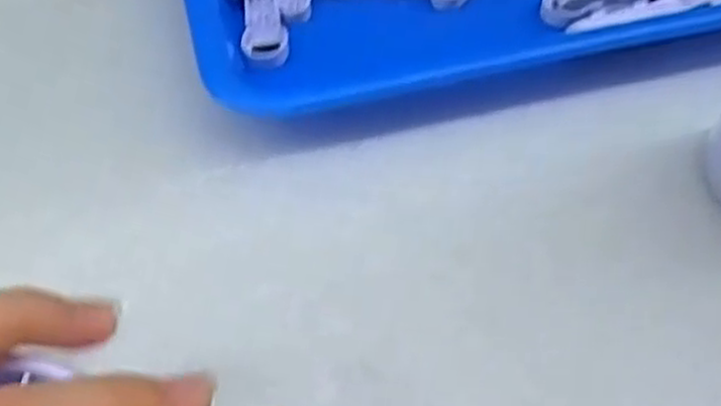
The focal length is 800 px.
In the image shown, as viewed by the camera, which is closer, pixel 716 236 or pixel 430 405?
pixel 430 405

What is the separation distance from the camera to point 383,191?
0.309m

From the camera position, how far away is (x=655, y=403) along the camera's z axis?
0.861 ft

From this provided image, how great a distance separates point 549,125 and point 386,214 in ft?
0.260

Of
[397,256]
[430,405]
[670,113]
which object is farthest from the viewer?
[670,113]

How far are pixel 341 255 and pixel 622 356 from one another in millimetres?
101

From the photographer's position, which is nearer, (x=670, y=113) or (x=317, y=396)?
(x=317, y=396)

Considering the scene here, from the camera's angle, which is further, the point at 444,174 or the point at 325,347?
the point at 444,174

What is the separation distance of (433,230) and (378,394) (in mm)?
67

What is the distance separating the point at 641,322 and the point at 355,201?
10.9 centimetres

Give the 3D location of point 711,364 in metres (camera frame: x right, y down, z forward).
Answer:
(0.114, 0.052, 0.269)

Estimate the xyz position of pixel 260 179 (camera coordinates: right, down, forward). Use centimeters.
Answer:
(-3.9, -0.9, 30.8)

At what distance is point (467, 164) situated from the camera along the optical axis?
0.317 m

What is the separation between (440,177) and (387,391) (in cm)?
9.1

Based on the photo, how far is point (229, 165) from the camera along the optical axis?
12.19 inches

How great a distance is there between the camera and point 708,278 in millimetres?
289

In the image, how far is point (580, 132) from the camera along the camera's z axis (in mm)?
323

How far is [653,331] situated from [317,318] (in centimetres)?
11.4

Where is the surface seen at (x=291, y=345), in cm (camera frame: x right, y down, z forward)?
(-2.4, 4.9, 27.2)

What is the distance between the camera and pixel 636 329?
0.911 feet

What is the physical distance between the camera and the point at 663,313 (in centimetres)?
28.1

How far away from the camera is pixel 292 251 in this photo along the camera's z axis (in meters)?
0.293

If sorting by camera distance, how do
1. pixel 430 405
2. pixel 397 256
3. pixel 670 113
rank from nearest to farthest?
1. pixel 430 405
2. pixel 397 256
3. pixel 670 113
